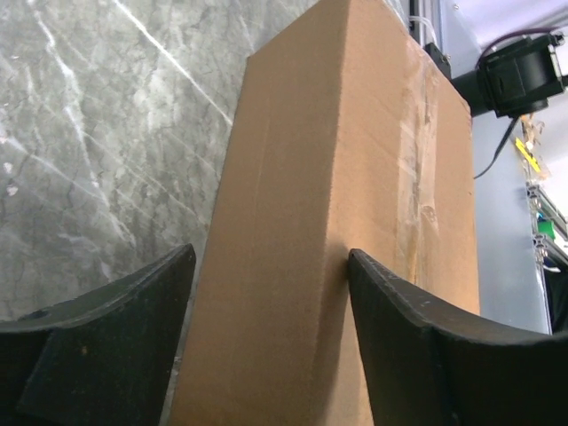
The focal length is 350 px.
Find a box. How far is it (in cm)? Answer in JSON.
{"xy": [350, 153], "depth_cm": 16.7}
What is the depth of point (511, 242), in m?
0.660
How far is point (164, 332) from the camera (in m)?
0.116
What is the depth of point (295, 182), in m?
0.174
